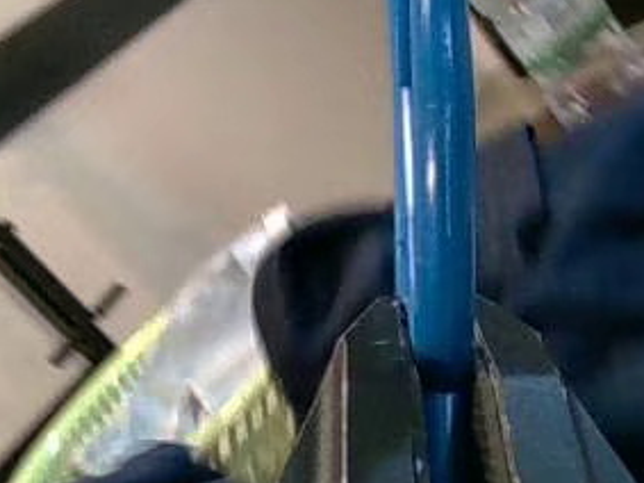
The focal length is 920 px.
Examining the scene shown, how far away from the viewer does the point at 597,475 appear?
0.251ft

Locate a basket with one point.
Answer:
(167, 397)

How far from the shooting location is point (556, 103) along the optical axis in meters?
0.60

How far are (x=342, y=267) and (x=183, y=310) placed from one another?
1.163 feet

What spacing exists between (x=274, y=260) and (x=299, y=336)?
0.03 m

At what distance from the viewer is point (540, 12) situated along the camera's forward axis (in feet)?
1.93

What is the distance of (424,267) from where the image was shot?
0.09 m

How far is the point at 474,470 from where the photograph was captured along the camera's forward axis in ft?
0.28

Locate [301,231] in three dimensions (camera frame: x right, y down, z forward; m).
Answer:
(-0.006, -0.003, 0.305)

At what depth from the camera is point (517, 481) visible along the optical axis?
0.07m

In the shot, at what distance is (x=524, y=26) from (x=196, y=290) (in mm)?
280

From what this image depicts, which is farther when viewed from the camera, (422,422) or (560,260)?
(560,260)

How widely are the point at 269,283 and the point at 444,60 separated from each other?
210mm

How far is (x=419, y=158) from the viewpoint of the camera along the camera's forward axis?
8.8 cm

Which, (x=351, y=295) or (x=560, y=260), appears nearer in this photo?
(x=560, y=260)

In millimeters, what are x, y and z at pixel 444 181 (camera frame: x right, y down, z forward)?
(12, -6, 86)

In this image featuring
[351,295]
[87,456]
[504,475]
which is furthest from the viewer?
[87,456]

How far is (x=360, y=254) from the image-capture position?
0.29 metres
